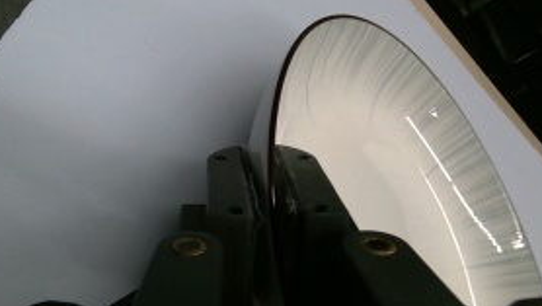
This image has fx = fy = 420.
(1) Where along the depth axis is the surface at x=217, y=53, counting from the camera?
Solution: 15.3cm
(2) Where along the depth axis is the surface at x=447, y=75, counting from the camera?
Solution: 31.9cm
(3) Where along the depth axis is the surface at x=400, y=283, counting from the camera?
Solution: 6.6cm
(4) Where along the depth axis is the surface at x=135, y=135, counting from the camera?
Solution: 11.5cm
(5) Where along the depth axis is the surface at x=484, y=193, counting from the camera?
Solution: 21.3cm
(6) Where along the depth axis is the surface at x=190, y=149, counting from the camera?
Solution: 12.7cm
